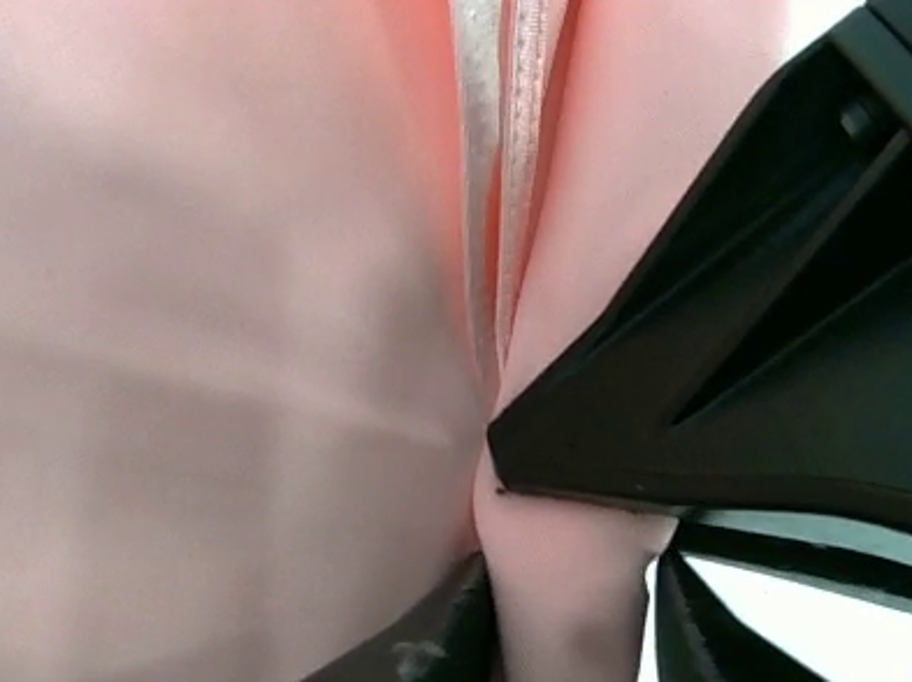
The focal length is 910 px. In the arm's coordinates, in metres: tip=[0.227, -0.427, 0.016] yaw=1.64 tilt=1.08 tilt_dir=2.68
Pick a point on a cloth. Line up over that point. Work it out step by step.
Cloth: pixel (219, 196)
Where the gripper would land: (559, 567)
Error right in the picture ≈ -0.053 m
Error up in the picture ≈ 0.053 m
Picture right, in the arm's axes = (cos(yaw), sin(yaw)) = (cos(1.64), sin(1.64)) = (-0.069, 0.998)
Picture up, in the arm's axes = (-sin(yaw), cos(yaw)) = (-0.998, -0.069)
Move = error right × picture right + error up × picture up = -0.053 × (-0.069, 0.998) + 0.053 × (-0.998, -0.069) = (-0.049, -0.057) m
Goal = tip + move = (0.227, -0.427) + (-0.049, -0.057) = (0.178, -0.484) m
Distance to move = √((-0.049)² + (-0.057)²) = 0.075 m
Lined up already (within 0.02 m)? 0.075 ≥ 0.02, so no
